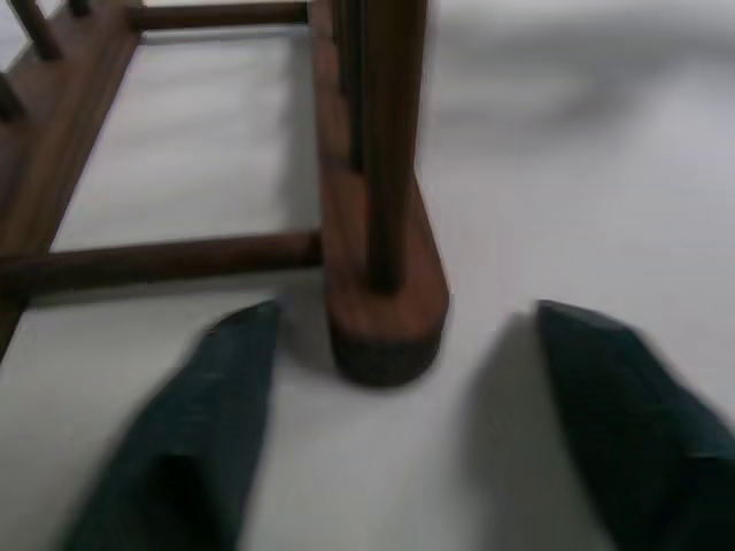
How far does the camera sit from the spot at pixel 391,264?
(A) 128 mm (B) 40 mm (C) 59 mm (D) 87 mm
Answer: D
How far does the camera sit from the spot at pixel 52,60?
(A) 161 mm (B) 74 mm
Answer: A
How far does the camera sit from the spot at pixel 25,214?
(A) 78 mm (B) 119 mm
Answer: B
